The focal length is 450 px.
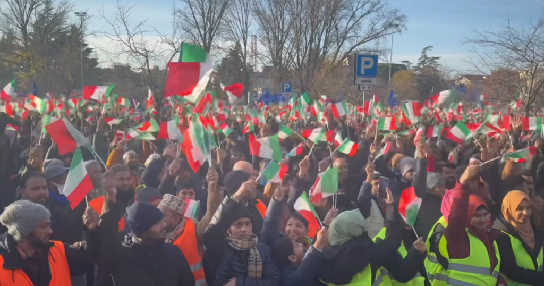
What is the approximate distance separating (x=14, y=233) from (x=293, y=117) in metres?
8.93

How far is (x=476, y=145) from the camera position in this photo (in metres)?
7.09

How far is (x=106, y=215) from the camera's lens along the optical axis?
2893 millimetres

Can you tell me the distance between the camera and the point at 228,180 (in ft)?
13.3

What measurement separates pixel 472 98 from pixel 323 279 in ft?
28.2

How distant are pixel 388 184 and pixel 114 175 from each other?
274 cm

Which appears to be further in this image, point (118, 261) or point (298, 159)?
point (298, 159)

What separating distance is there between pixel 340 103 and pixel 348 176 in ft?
16.9

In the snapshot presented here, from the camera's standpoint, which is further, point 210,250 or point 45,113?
point 45,113

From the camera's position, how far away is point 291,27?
1024 inches

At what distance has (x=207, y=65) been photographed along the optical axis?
4.09m

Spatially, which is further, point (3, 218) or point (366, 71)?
point (366, 71)

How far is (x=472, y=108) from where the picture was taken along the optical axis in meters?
11.3

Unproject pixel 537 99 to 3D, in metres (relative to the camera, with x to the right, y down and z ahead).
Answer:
(5.52, -0.91, 9.38)

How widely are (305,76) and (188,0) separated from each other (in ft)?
25.8

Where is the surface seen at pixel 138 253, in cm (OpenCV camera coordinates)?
(-85, 71, 289)

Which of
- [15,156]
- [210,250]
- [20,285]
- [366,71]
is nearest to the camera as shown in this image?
[20,285]

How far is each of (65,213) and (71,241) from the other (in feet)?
0.82

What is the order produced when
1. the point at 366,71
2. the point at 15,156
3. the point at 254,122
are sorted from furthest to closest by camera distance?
the point at 254,122 → the point at 366,71 → the point at 15,156

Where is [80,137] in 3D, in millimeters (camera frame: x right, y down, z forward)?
(-1719, -45, 4047)

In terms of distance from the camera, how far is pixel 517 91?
937 cm

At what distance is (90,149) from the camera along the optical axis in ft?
12.5

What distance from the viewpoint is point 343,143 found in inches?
227
